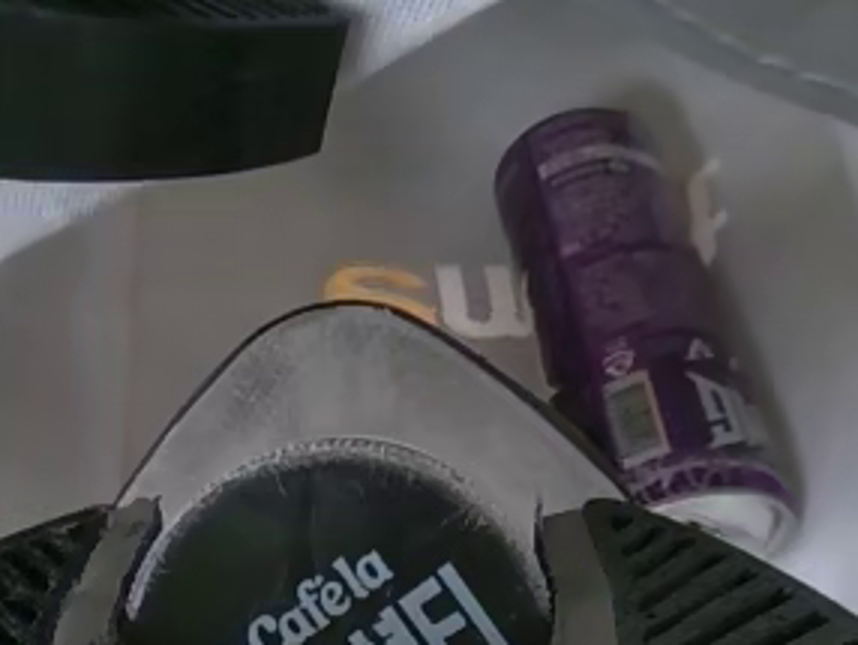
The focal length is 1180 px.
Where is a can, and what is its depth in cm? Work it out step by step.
Pixel: (628, 307)
Endpoints: (543, 367), (718, 296)
Apparent size = √((718 − 543)² + (367 − 296)²) = 189 px
Real size ≈ 5.4 cm
Distance from the camera = focal length × real size / apparent size = 1180 × 5.4 / 189 = 33.7 cm
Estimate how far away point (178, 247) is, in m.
0.410
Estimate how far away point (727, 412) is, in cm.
30.3
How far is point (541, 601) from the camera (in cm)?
9.9
